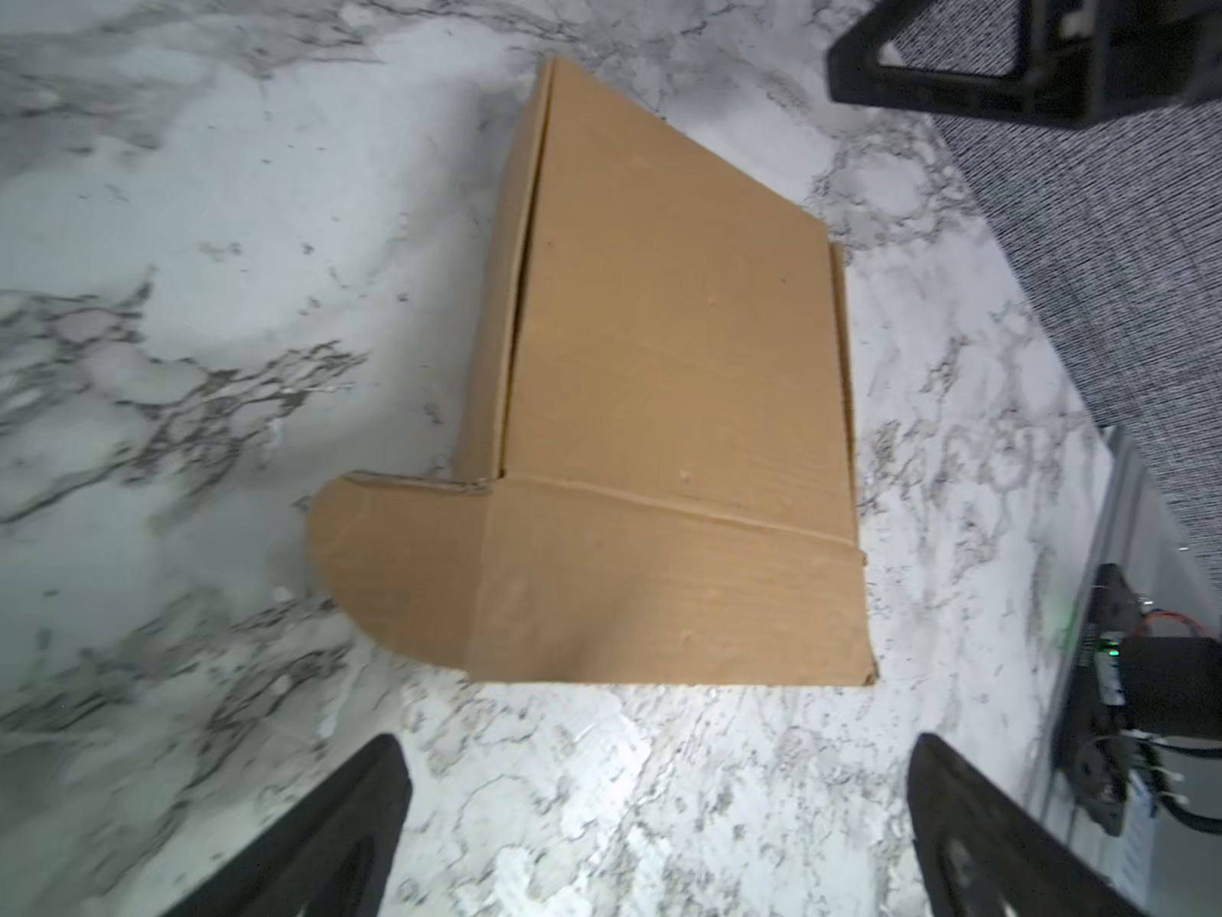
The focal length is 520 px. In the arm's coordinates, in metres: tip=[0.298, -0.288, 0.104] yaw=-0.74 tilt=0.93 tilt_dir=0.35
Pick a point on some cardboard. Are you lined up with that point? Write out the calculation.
Cardboard: pixel (633, 543)
Where the gripper would land if lowered vertically: (503, 713)
Gap right in the image: about 0.020 m
Gap up in the image: about 0.045 m
Image right, in the arm's axes = (cos(yaw), sin(yaw)) = (cos(-0.74), sin(-0.74)) = (0.738, -0.674)
Image up, in the arm's axes = (-sin(yaw), cos(yaw)) = (0.674, 0.738)
Move = gap right * image right + gap up * image up = 0.020 * (0.738, -0.674) + 0.045 * (0.674, 0.738) = (0.045, 0.020) m
Target = tip + move = (0.298, -0.288) + (0.045, 0.020) = (0.343, -0.268) m
Length of the move = sqrt(0.045^2 + 0.020^2) = 0.049 m
Lined up (within 0.02 m)? 0.049 >= 0.02, so no
